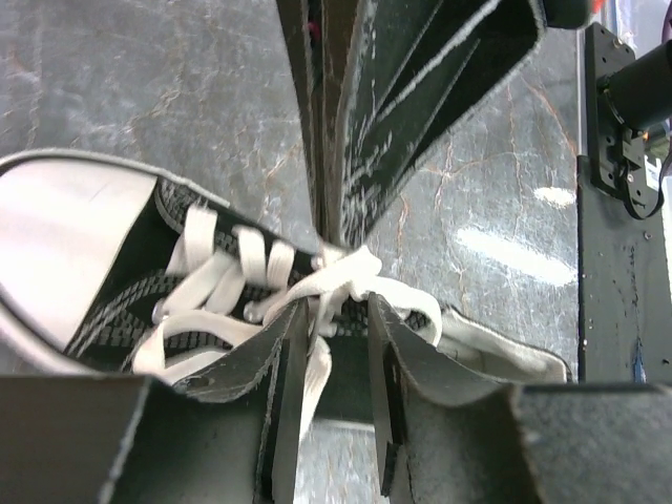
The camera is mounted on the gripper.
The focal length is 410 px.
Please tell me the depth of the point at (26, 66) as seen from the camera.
19.0 cm
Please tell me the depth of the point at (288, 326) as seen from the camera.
11.1 cm
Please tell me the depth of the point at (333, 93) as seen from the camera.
9.6 cm
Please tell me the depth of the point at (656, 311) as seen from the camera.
35.3 cm
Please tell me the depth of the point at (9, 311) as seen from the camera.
13.7 cm
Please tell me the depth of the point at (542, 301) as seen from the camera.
30.0 cm
